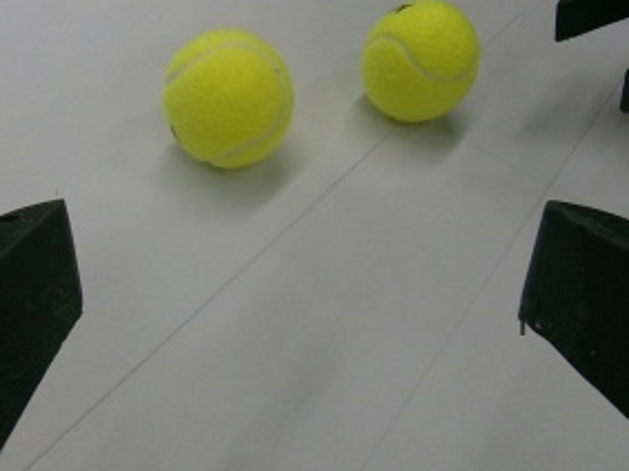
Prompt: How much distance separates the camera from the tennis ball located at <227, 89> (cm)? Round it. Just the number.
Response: 22

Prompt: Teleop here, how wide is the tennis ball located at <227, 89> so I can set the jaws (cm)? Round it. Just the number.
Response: 6

